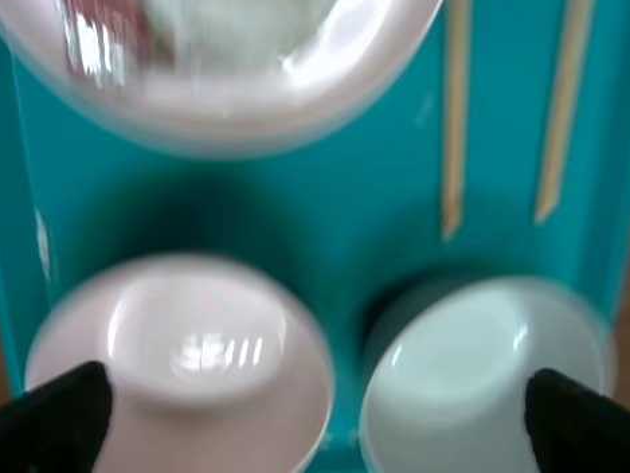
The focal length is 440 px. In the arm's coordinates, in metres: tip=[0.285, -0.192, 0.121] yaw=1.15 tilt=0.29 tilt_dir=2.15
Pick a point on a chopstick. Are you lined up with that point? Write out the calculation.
Chopstick: pixel (583, 11)
Going straight down, the gripper lands at: (277, 246)
Error right in the picture ≈ 0.150 m
Error up in the picture ≈ 0.117 m
Picture right, in the arm's axes = (cos(yaw), sin(yaw)) = (cos(1.15), sin(1.15)) = (0.408, 0.913)
Picture up, in the arm's axes = (-sin(yaw), cos(yaw)) = (-0.913, 0.408)
Move = error right × picture right + error up × picture up = 0.150 × (0.408, 0.913) + 0.117 × (-0.913, 0.408) = (-0.046, 0.185) m
Goal = tip + move = (0.285, -0.192) + (-0.046, 0.185) = (0.239, -0.007) m
Distance to move = √((-0.046)² + 0.185²) = 0.191 m
Lined up (within 0.02 m)? 0.191 ≥ 0.02, so no
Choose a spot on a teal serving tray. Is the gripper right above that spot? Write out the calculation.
Teal serving tray: pixel (321, 212)
Going straight down, the gripper lands at: (277, 246)
Error right in the picture ≈ 0.022 m
Error up in the picture ≈ 0.017 m
Picture right, in the arm's axes = (cos(yaw), sin(yaw)) = (cos(1.15), sin(1.15)) = (0.408, 0.913)
Picture up, in the arm's axes = (-sin(yaw), cos(yaw)) = (-0.913, 0.408)
Move = error right × picture right + error up × picture up = 0.022 × (0.408, 0.913) + 0.017 × (-0.913, 0.408) = (-0.007, 0.027) m
Goal = tip + move = (0.285, -0.192) + (-0.007, 0.027) = (0.278, -0.165) m
Distance to move = √((-0.007)² + 0.027²) = 0.028 m
Lined up (within 0.02 m)? 0.028 ≥ 0.02, so no
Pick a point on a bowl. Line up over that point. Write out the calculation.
Bowl: pixel (456, 352)
Going straight down, the gripper lands at: (277, 246)
Error right in the picture ≈ 0.099 m
Error up in the picture ≈ -0.061 m
Picture right, in the arm's axes = (cos(yaw), sin(yaw)) = (cos(1.15), sin(1.15)) = (0.408, 0.913)
Picture up, in the arm's axes = (-sin(yaw), cos(yaw)) = (-0.913, 0.408)
Move = error right × picture right + error up × picture up = 0.099 × (0.408, 0.913) + (-0.061) × (-0.913, 0.408) = (0.096, 0.065) m
Goal = tip + move = (0.285, -0.192) + (0.096, 0.065) = (0.381, -0.127) m
Distance to move = √(0.096² + 0.065²) = 0.116 m
Lined up before moving (within 0.02 m)? 0.116 ≥ 0.02, so no
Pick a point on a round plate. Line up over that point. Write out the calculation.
Round plate: pixel (241, 117)
Going straight down, the gripper lands at: (277, 246)
Error right in the picture ≈ -0.016 m
Error up in the picture ≈ 0.062 m
Picture right, in the arm's axes = (cos(yaw), sin(yaw)) = (cos(1.15), sin(1.15)) = (0.408, 0.913)
Picture up, in the arm's axes = (-sin(yaw), cos(yaw)) = (-0.913, 0.408)
Move = error right × picture right + error up × picture up = -0.016 × (0.408, 0.913) + 0.062 × (-0.913, 0.408) = (-0.063, 0.011) m
Goal = tip + move = (0.285, -0.192) + (-0.063, 0.011) = (0.222, -0.181) m
Distance to move = √((-0.063)² + 0.011²) = 0.064 m
Lined up before moving (within 0.02 m)? 0.064 ≥ 0.02, so no
